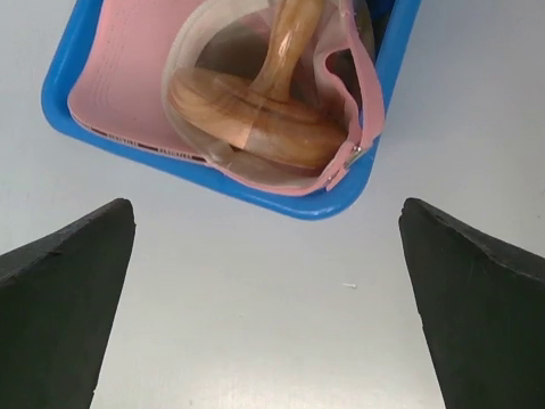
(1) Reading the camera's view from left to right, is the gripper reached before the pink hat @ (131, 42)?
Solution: no
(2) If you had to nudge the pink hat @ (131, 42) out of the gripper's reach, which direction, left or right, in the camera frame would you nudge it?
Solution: left
